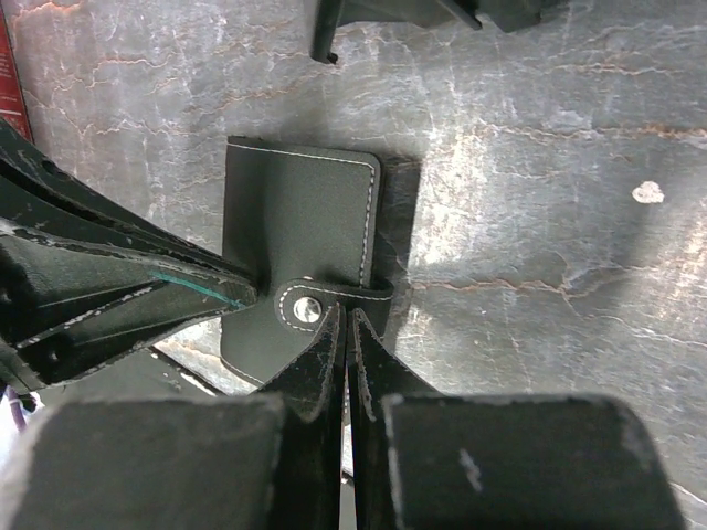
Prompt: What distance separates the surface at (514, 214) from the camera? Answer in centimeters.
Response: 13.8 cm.

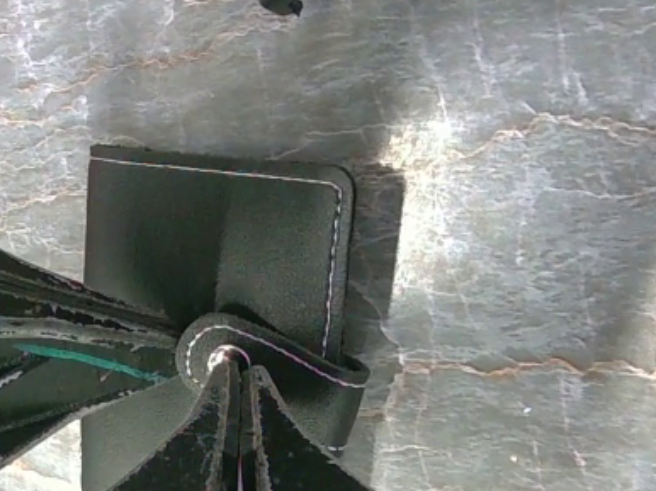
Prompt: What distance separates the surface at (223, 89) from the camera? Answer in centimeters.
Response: 16.8 cm.

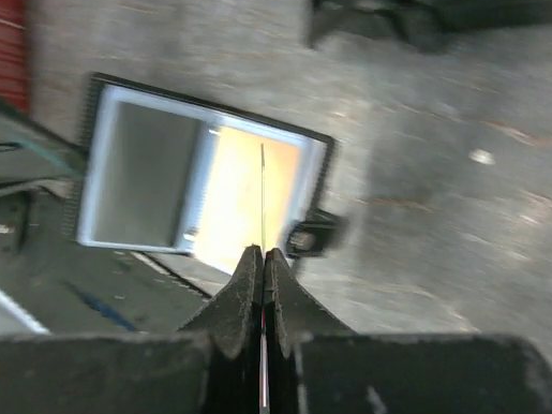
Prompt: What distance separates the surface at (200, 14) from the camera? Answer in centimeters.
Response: 26.8 cm.

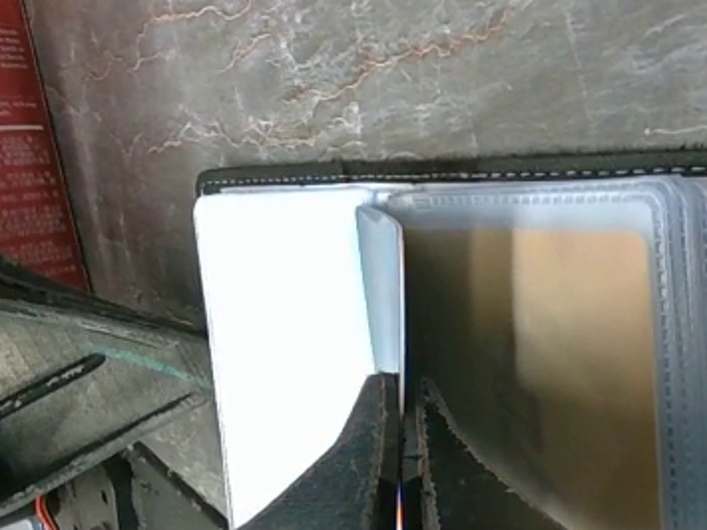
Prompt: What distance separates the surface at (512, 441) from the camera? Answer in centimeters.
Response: 13.7 cm.

